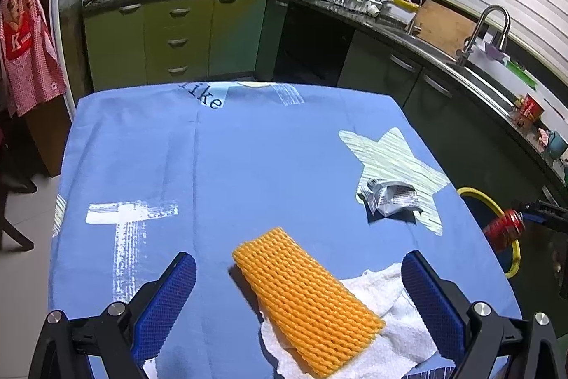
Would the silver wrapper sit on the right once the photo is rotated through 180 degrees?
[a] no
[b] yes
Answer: a
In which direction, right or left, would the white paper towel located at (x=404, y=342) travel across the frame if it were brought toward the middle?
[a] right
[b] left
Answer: b
